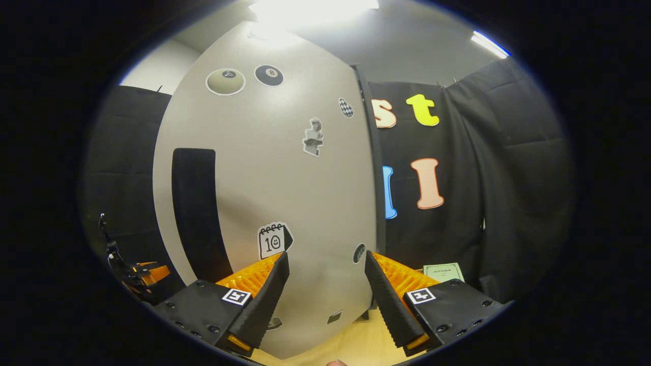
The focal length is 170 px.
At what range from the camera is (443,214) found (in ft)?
2.173

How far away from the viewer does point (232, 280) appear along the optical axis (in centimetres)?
7.9

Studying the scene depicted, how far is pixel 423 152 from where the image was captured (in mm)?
701

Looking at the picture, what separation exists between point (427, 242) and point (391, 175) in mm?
448

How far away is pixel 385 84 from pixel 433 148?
1.698 feet

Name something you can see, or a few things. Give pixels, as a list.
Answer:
- open cabinet door (285, 204)

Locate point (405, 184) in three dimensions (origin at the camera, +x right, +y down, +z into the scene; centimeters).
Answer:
(37.6, -1.5, 71.2)

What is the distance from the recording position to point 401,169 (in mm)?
715

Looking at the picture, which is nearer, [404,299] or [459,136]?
[404,299]

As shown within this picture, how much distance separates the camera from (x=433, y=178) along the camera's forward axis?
687 millimetres

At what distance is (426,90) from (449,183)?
0.670 meters

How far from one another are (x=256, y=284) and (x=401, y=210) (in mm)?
752

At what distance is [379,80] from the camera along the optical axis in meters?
0.774

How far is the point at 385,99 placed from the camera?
745 millimetres

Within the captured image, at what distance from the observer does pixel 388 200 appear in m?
0.720

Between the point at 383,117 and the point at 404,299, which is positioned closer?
the point at 404,299

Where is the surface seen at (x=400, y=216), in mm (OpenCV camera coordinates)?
(354, 160, 714)
